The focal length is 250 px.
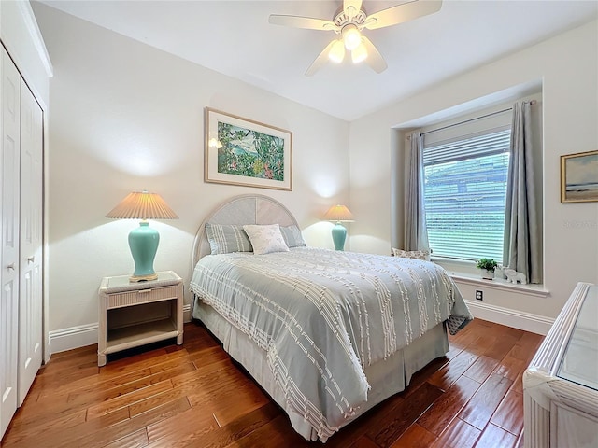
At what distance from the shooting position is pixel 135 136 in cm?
237

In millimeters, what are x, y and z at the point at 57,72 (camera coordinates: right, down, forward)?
(-2002, -1259, 2035)

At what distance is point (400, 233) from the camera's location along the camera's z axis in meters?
3.89

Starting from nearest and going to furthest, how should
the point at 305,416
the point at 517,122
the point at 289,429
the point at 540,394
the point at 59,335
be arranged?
the point at 540,394, the point at 305,416, the point at 289,429, the point at 59,335, the point at 517,122

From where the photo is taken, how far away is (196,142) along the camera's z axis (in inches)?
107

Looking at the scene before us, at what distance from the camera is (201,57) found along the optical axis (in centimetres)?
262

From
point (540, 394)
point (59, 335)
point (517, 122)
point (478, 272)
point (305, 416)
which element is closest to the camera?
point (540, 394)

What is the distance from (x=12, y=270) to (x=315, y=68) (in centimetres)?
261

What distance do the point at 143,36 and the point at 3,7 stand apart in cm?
135

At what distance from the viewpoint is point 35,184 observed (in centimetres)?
174

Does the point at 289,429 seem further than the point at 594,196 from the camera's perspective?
No

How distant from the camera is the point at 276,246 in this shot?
8.90 ft

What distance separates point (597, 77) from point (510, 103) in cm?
76

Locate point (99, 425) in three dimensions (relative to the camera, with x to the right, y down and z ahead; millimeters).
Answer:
(-1062, 1072, 1308)

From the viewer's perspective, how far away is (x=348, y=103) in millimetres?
3650

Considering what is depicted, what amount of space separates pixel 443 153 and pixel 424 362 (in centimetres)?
289

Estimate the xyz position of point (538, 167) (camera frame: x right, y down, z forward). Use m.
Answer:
(2.59, -0.61, 2.66)

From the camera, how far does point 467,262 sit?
3291 mm

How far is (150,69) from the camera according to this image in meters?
2.46

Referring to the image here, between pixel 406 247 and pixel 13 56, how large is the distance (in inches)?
165

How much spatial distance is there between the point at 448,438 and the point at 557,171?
2582 mm

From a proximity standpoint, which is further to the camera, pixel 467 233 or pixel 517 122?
pixel 467 233

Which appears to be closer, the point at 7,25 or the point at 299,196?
the point at 7,25
